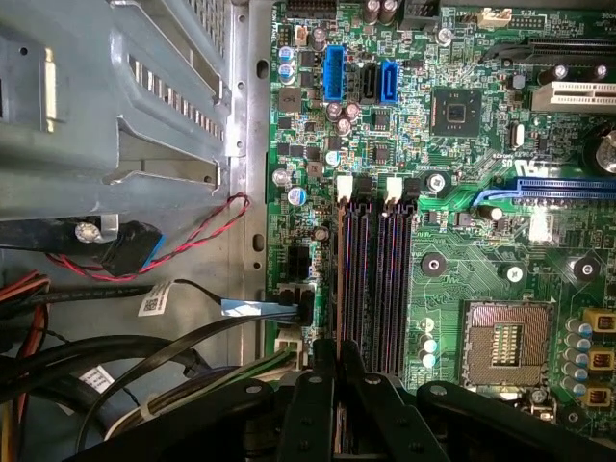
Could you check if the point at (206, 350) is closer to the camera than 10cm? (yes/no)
No
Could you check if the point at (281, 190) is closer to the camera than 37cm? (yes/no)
Yes
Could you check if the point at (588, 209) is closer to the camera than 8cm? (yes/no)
No
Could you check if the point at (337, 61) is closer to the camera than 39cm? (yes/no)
Yes
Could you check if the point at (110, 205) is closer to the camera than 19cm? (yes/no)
Yes
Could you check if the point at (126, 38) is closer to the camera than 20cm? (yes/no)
Yes
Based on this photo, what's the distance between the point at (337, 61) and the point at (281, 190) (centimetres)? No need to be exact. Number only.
6
